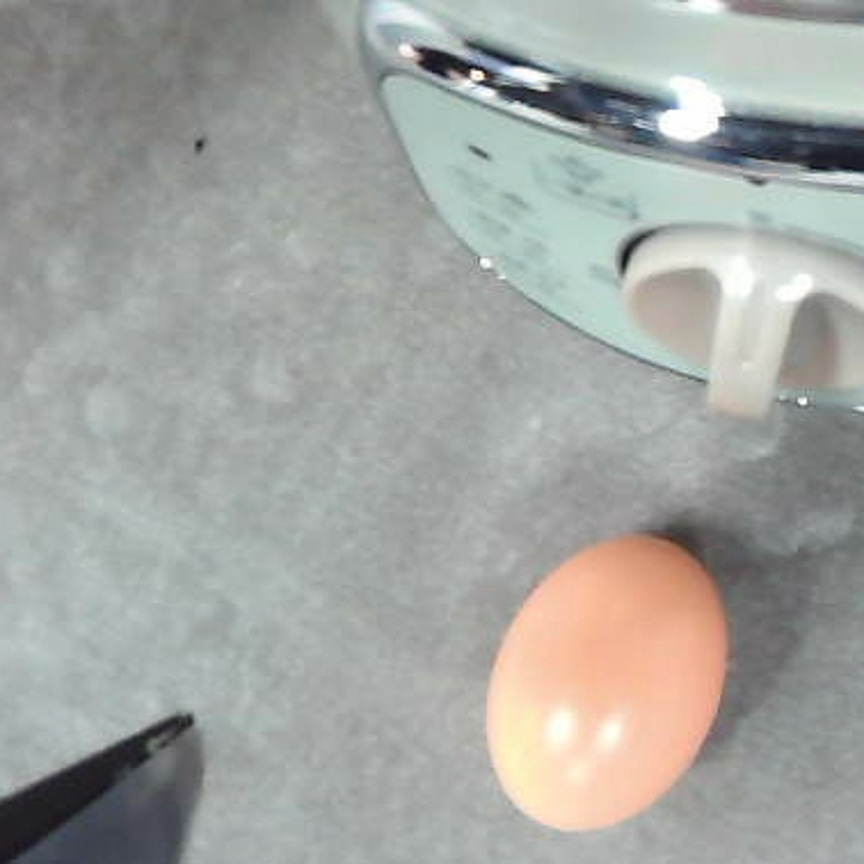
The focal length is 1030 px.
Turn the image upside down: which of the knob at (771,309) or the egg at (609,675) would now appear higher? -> the egg
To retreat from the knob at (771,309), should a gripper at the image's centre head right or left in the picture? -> left
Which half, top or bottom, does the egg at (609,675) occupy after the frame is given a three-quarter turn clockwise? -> top
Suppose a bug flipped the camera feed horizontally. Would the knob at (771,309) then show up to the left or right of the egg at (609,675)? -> left
